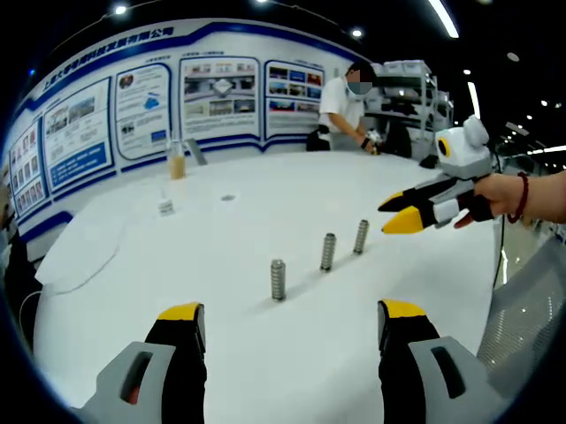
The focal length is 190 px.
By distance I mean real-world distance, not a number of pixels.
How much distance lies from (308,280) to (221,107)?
216.4 centimetres

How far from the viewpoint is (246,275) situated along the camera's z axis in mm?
245

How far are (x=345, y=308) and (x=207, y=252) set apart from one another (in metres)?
0.23

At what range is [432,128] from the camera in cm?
215.1

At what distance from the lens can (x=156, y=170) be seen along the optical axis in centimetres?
167.8

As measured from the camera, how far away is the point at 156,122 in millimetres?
1449

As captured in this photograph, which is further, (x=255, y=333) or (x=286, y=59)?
(x=286, y=59)

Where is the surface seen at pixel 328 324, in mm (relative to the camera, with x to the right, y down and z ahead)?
(44, 117, 176)

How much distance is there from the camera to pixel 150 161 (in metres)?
1.60

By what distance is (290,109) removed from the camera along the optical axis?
221.1cm

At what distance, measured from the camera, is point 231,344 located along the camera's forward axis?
0.501 feet

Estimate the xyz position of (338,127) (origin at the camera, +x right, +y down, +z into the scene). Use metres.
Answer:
(0.399, -0.700, 1.320)

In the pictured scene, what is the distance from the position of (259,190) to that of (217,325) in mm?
427

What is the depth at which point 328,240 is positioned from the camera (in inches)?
9.05

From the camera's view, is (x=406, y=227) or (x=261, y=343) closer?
(x=261, y=343)

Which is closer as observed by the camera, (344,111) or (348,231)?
(348,231)

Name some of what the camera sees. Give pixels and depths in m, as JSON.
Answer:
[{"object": "person", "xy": [340, 101], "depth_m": 1.222}]

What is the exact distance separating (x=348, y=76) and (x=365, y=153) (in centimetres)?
67.2
